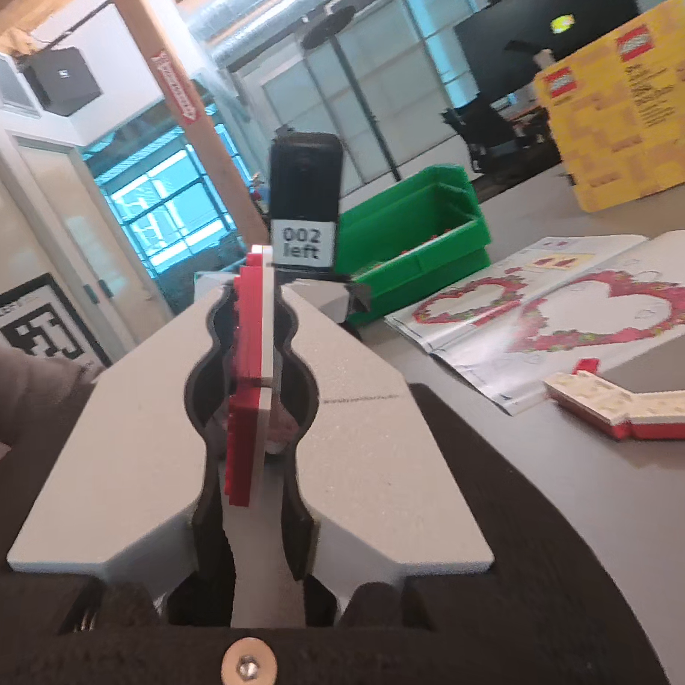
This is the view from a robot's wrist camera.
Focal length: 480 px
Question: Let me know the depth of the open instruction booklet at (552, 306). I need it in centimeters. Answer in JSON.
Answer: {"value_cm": 34.3}

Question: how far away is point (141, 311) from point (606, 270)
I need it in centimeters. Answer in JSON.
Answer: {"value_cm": 404.1}

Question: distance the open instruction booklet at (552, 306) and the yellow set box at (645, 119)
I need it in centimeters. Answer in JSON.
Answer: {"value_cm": 23.0}

